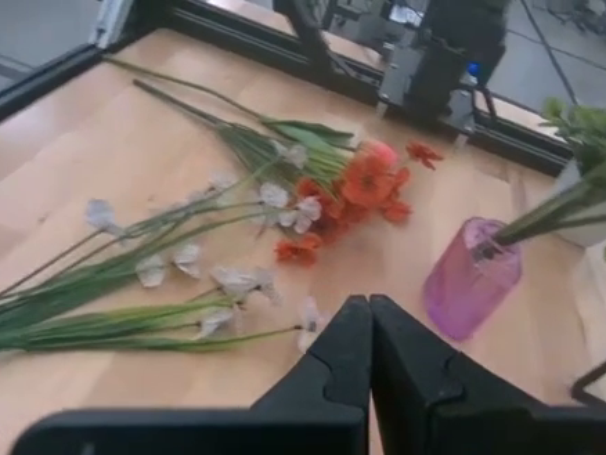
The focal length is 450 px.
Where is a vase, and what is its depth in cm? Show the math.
Position in the image: (469, 282)
Edges: (440, 257), (503, 299)
Span in pixels = √((503 − 440)² + (299 − 257)²) = 76 px
True span ≈ 5.1 cm
Distance from the camera = focal length × true span / span in pixels = 450 × 5.1 / 76 = 30.2 cm
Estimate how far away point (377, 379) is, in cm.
9.0
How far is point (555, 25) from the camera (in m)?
4.096
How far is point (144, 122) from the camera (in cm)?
41.4
